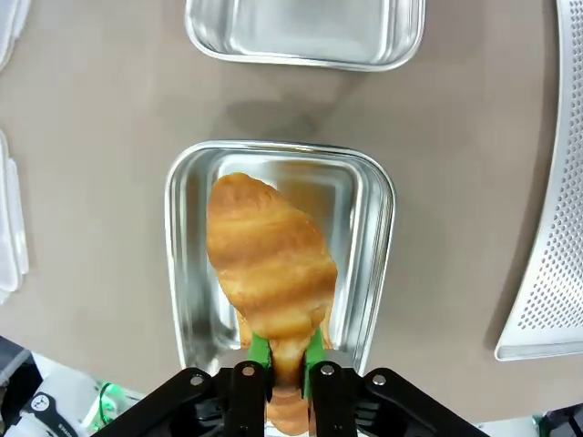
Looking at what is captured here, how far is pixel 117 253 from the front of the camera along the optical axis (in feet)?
0.85

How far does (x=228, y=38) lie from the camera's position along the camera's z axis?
0.19m

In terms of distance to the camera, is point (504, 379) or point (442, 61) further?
point (504, 379)

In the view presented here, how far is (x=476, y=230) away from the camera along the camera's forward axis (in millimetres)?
225

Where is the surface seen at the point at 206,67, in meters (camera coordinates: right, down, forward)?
(-0.059, -0.107, 0.205)

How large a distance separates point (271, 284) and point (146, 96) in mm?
181

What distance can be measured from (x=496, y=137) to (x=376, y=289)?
14.1cm

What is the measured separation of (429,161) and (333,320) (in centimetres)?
14.0

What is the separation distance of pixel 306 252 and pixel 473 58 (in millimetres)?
185

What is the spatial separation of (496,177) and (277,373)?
0.20 m

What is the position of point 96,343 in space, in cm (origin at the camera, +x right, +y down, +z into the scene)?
(-21.6, 13.2, 30.4)

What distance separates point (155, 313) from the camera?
0.908 ft

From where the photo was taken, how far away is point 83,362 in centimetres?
31.9

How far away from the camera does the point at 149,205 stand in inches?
9.50

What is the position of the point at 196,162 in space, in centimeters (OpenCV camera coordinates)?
(-5.6, -3.6, 18.5)

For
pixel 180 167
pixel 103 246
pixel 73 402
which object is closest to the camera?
pixel 180 167

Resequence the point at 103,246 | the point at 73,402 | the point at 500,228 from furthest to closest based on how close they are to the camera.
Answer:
1. the point at 73,402
2. the point at 103,246
3. the point at 500,228

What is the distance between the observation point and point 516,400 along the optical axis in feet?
0.93

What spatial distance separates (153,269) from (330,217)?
153 mm

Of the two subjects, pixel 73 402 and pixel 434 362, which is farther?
pixel 73 402

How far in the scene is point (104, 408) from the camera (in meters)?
0.47

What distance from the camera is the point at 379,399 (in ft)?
0.28
